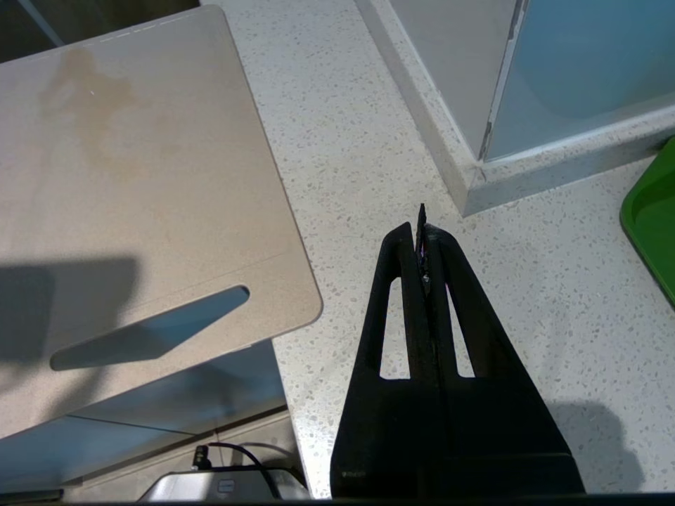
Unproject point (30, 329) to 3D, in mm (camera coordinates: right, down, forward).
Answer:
(-227, 57, 354)

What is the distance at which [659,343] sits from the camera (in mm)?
300

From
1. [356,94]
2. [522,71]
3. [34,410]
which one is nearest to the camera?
[522,71]

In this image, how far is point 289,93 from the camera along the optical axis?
0.439 m

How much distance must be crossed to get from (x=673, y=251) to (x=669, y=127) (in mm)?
105

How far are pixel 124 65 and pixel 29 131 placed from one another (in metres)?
0.106

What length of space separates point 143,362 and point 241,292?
83mm

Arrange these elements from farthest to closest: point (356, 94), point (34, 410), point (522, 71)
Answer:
point (356, 94) > point (34, 410) > point (522, 71)

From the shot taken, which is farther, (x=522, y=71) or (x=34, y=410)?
(x=34, y=410)

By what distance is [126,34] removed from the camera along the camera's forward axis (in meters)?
0.484

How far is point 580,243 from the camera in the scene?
340mm

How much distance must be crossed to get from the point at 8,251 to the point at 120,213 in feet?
0.298

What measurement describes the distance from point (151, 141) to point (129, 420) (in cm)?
51.6

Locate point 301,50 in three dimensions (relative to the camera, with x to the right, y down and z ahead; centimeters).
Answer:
(-3.5, -20.5, 46.3)

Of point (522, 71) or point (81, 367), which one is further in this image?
point (81, 367)

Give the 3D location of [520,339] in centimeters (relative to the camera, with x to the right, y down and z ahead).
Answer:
(13.2, 6.2, 31.4)

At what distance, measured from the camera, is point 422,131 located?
0.391m

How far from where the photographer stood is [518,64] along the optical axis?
0.262 metres

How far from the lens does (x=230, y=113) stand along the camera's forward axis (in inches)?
16.78

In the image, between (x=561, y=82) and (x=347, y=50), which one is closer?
(x=561, y=82)

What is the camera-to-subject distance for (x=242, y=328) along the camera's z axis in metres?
0.338

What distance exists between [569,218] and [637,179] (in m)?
0.073

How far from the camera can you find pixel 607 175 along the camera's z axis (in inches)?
14.28
